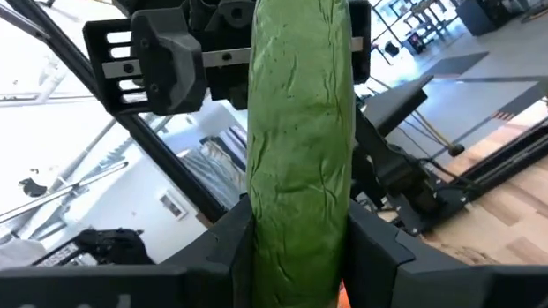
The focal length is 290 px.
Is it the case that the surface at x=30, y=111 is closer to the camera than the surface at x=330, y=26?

No

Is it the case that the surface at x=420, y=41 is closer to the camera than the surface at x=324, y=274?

No

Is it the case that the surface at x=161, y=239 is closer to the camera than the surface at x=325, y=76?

No

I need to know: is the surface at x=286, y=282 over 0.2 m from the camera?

No

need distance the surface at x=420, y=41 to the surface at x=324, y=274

Measured in 3D, the distance from the surface at x=420, y=41 to the surface at x=324, y=274 is 5.918 m.

